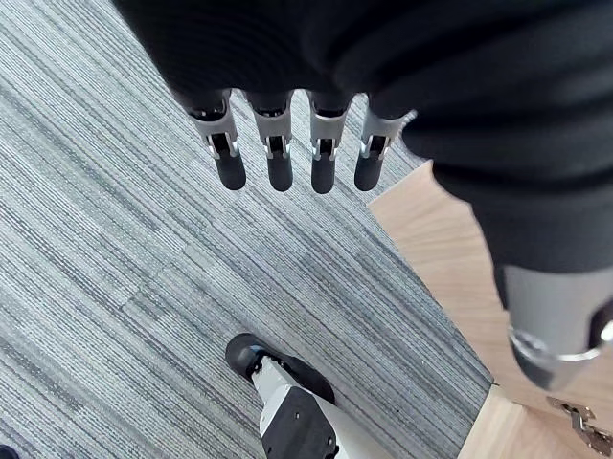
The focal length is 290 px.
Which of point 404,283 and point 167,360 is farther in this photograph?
point 404,283

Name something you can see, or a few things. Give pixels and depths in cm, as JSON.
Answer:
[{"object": "carpet", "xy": [116, 240], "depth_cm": 45.4}]

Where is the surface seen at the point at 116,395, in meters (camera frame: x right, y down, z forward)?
(-0.283, 0.226, 0.414)

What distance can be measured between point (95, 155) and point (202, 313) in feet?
1.01

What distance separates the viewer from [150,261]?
0.46 metres

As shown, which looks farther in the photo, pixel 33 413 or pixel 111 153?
pixel 111 153

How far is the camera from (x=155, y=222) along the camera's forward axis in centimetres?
47.2

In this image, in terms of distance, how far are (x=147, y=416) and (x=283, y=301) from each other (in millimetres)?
250

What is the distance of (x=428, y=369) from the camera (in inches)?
21.11

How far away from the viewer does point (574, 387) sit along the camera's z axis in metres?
0.37

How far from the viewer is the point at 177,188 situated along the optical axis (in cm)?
49.0

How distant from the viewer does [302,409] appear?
0.835ft

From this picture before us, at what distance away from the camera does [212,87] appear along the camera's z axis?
7.1 cm

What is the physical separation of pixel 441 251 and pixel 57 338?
1.850 ft

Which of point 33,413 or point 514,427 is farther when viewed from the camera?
point 514,427

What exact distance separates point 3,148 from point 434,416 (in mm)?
833

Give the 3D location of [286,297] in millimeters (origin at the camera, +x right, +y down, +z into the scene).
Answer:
(-48, 104, 499)

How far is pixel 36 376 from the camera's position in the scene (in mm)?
394
